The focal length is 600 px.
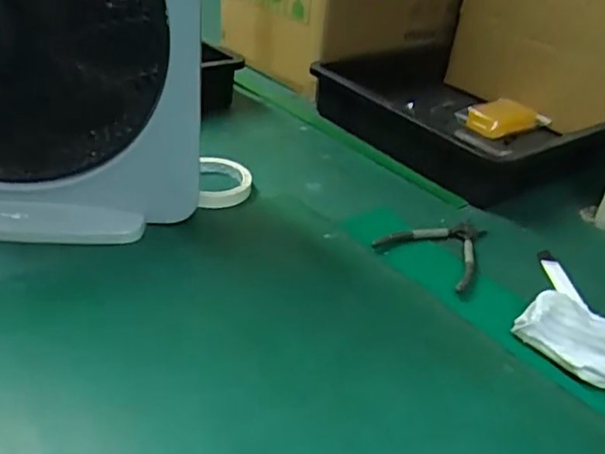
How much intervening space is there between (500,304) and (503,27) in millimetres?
739

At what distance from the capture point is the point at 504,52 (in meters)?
1.18

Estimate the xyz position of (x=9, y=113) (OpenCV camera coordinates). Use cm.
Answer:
(-27.0, -10.5, 55.6)

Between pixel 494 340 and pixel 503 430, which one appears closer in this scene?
pixel 503 430

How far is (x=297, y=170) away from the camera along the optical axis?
0.78m

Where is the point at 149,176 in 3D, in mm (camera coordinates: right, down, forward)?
(-155, -51, 609)

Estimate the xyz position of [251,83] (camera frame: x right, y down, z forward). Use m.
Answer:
(-0.086, -0.241, 1.010)

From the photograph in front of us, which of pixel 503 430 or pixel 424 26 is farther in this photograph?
pixel 424 26

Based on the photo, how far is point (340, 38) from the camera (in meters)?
1.03

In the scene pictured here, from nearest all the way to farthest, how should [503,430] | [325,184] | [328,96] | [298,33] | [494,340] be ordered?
[503,430] → [494,340] → [325,184] → [328,96] → [298,33]

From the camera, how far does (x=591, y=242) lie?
0.73 meters

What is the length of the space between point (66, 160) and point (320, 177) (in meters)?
0.32

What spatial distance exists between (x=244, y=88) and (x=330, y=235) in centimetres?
45.6

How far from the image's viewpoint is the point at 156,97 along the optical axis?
0.58 m

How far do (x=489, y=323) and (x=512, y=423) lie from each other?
0.11 metres

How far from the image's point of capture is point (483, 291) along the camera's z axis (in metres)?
0.61

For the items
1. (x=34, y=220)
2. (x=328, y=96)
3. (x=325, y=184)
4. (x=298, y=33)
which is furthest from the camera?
(x=298, y=33)

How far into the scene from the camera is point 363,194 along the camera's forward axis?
29.22 inches

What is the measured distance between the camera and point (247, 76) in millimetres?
991

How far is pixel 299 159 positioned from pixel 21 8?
0.41 metres

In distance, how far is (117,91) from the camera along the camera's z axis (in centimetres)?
56.4
